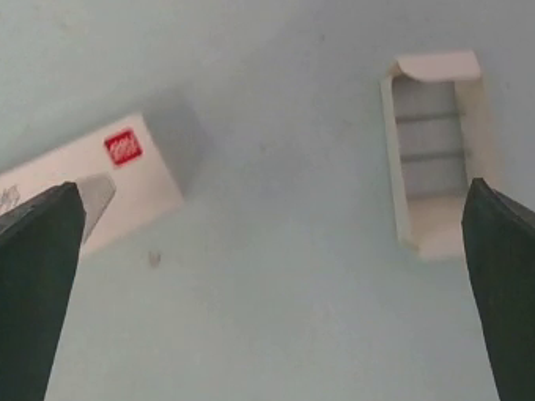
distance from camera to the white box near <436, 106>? Around 22.8 cm
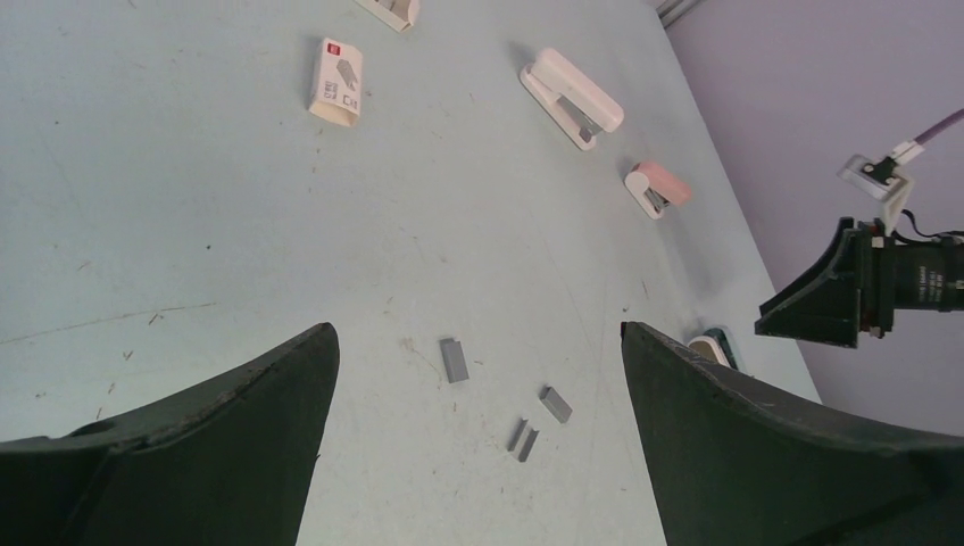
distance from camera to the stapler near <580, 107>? Around 47.3 cm
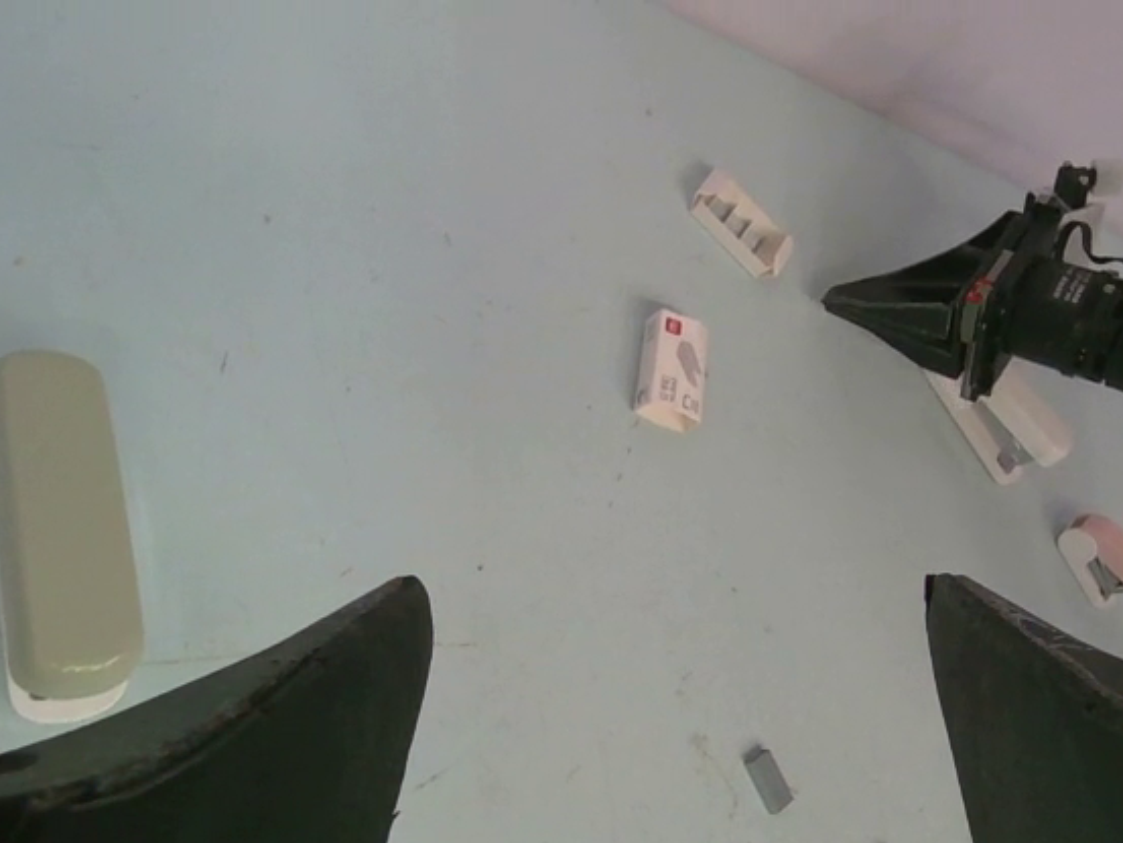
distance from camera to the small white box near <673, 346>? Around 42.9 cm
